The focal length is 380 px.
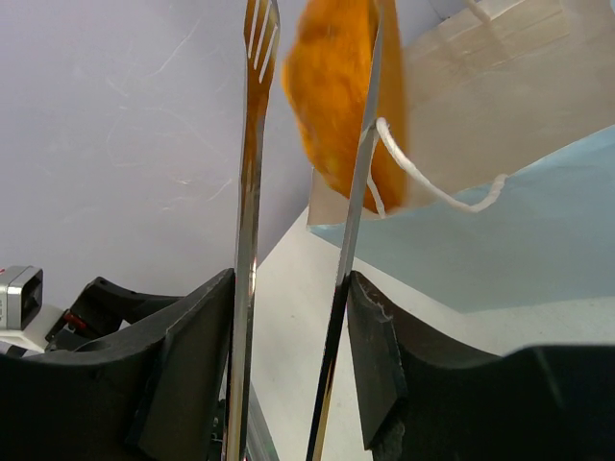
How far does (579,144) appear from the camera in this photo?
0.165 m

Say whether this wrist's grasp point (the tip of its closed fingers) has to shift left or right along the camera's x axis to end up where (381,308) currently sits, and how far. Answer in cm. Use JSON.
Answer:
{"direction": "right", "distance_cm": 2.6}

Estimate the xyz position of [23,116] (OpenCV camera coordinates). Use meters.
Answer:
(-0.382, -0.161, 0.500)

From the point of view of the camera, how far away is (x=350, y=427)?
49.1cm

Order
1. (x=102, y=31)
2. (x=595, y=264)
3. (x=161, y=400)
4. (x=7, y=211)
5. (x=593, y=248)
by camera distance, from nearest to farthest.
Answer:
(x=161, y=400)
(x=593, y=248)
(x=595, y=264)
(x=102, y=31)
(x=7, y=211)

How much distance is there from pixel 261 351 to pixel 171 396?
610 millimetres

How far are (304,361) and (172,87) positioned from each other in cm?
45.9

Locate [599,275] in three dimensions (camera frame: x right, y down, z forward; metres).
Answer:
(0.238, 0.032, 0.304)

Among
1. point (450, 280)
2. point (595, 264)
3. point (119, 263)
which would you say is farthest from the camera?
point (119, 263)

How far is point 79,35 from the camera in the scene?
18.76 inches

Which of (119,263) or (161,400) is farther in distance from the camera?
(119,263)

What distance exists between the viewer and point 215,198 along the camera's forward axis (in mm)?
678

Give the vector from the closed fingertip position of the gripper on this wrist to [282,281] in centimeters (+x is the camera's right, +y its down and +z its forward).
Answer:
(-4.1, 6.7, 54.4)

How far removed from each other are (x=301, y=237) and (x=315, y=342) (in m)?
0.200

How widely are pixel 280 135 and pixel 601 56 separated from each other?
0.485 meters

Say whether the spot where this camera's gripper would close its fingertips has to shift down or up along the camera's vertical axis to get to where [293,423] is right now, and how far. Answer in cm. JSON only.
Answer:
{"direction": "down", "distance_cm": 26.1}

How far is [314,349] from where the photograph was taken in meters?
0.581

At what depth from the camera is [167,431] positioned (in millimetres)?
77

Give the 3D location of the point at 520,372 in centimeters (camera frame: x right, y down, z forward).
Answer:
(2.0, 1.3, 3.5)

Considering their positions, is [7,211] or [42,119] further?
[7,211]

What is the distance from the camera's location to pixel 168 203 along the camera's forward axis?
2.125ft

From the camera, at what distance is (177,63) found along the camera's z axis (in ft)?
1.765

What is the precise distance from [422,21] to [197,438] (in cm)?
74.8

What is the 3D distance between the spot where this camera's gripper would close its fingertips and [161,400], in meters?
0.081

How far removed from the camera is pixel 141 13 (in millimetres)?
490

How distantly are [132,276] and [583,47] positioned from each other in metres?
0.707
